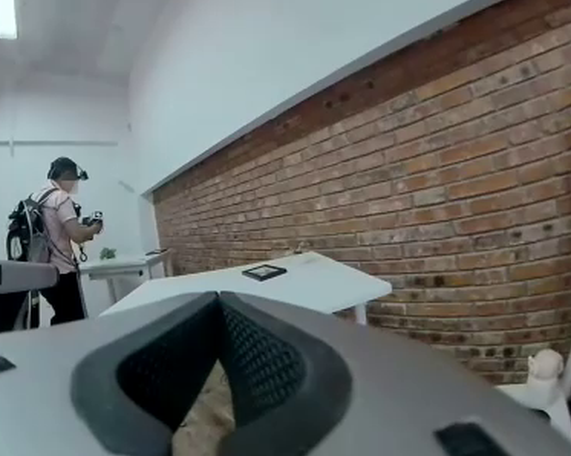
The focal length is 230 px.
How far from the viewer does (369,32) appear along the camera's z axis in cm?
62.9

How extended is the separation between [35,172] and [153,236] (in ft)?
5.161

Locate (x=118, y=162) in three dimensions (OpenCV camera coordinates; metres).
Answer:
(-2.005, -0.738, 2.213)

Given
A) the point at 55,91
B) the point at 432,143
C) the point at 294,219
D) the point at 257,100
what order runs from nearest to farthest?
1. the point at 432,143
2. the point at 257,100
3. the point at 294,219
4. the point at 55,91

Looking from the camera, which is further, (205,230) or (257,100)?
(205,230)

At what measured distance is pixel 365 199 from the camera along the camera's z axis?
944 millimetres

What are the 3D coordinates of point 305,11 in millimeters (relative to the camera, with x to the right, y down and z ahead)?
(141, -884, 719)

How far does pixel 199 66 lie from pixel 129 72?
2.009 meters

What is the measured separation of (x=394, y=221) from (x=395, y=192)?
109mm

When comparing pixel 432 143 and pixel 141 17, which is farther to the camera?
pixel 141 17

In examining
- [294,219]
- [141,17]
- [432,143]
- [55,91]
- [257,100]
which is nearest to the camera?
[432,143]

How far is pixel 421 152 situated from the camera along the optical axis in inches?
30.38

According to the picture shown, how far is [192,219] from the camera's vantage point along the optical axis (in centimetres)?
186.2

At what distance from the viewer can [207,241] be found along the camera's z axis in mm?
1747

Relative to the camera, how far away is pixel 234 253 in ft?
5.085

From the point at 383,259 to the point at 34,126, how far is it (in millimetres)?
3364

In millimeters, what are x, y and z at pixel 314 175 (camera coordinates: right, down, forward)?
(140, -241, 1066)

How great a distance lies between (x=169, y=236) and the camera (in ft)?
7.382

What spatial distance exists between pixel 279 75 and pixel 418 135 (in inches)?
24.63

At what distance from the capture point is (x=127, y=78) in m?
2.216

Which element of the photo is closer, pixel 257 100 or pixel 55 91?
pixel 257 100

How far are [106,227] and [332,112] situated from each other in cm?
256.0

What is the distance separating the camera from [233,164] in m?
1.403
